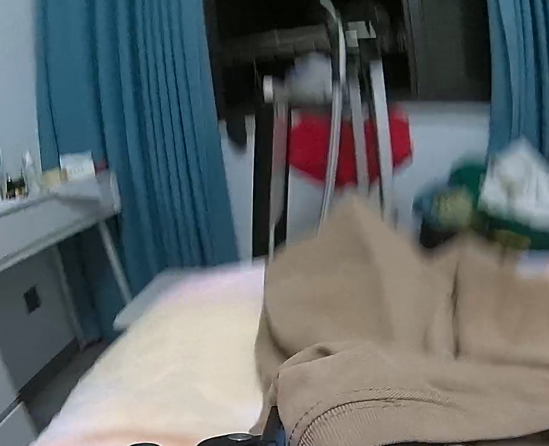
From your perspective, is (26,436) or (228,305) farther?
(26,436)

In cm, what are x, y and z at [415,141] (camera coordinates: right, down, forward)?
(53.1, -32.7, 161.8)

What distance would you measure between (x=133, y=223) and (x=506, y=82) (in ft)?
5.18

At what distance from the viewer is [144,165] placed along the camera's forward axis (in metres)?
1.77

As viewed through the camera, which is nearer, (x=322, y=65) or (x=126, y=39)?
(x=126, y=39)

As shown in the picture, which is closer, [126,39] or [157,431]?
[157,431]

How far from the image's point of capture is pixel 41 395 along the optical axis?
149.0 centimetres

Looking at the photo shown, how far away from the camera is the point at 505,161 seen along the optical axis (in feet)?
4.13

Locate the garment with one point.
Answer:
(414, 327)

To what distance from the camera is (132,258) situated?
5.960 ft

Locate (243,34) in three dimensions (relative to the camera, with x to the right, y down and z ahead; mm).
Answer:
(-150, -885, 1914)

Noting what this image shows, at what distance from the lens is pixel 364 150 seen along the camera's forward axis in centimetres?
127.7

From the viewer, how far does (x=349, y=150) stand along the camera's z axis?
1318 mm

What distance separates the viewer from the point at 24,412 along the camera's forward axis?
3.302 ft

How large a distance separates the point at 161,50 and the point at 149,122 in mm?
302

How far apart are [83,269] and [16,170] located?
545 millimetres

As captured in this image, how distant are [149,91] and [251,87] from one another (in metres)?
0.51

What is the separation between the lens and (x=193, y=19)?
1.61 meters

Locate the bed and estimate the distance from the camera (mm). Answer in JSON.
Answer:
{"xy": [156, 350], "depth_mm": 460}
